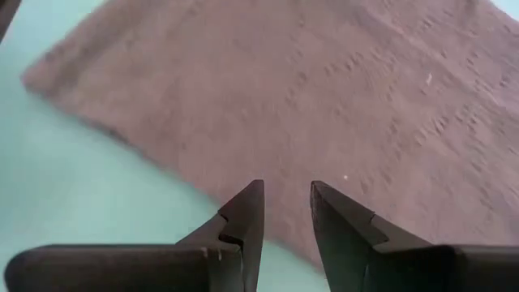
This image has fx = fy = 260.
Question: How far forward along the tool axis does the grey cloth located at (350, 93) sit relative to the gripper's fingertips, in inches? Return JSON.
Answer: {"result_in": 3.4}

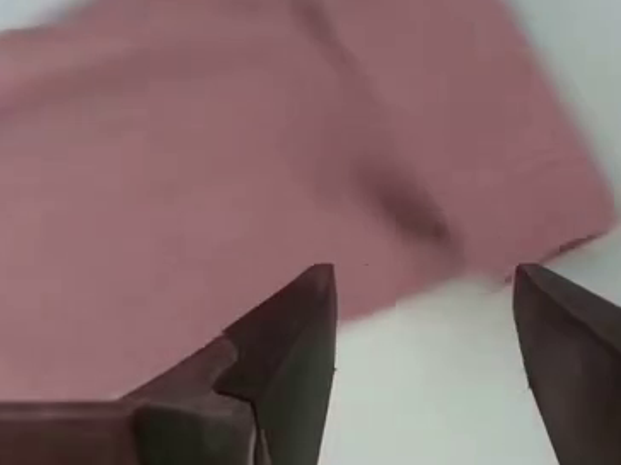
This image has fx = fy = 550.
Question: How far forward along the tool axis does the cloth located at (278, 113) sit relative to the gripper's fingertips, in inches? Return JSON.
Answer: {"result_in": 6.5}

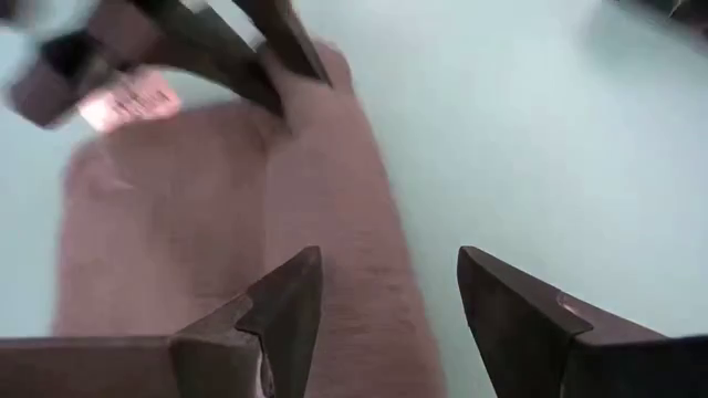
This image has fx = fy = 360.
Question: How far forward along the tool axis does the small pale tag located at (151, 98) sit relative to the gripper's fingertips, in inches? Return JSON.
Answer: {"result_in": 5.2}

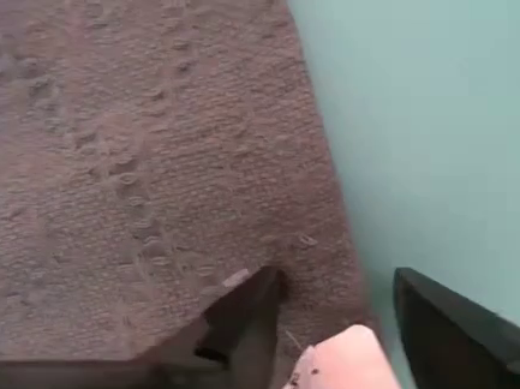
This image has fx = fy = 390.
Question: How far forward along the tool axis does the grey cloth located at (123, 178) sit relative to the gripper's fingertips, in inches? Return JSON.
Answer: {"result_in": 1.0}

